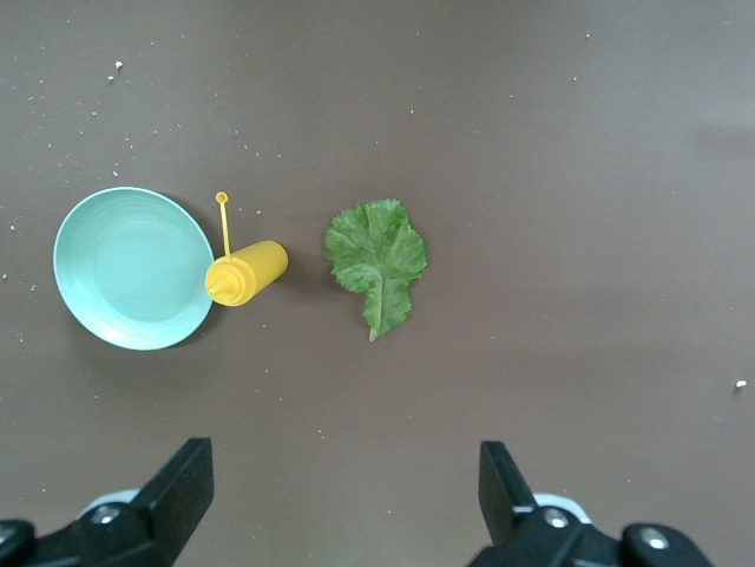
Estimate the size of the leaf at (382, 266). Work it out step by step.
True size ≈ 13.9 cm
Edge pixels: (350, 210), (408, 310)
Size in pixels = √((408 − 350)² + (310 − 210)²) = 116 px
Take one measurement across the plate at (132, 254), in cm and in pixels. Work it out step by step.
True size ≈ 19.5 cm
Edge pixels: (130, 347), (135, 188)
Size in pixels = √((135 − 130)² + (347 − 188)²) = 159 px
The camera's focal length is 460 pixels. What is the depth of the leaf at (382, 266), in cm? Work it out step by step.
Depth = focal length × true size / size in pixels = 460 × 13.9 / 116 = 55.1 cm
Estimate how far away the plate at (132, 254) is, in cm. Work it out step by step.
Depth = focal length × true size / size in pixels = 460 × 19.5 / 159 = 56.4 cm
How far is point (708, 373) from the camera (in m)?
0.57
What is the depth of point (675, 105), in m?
0.51
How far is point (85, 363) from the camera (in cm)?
59.5
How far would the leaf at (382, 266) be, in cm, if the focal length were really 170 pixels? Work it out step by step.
Depth = focal length × true size / size in pixels = 170 × 13.9 / 116 = 20.4 cm
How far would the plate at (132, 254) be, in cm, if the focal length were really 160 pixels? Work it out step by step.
Depth = focal length × true size / size in pixels = 160 × 19.5 / 159 = 19.6 cm
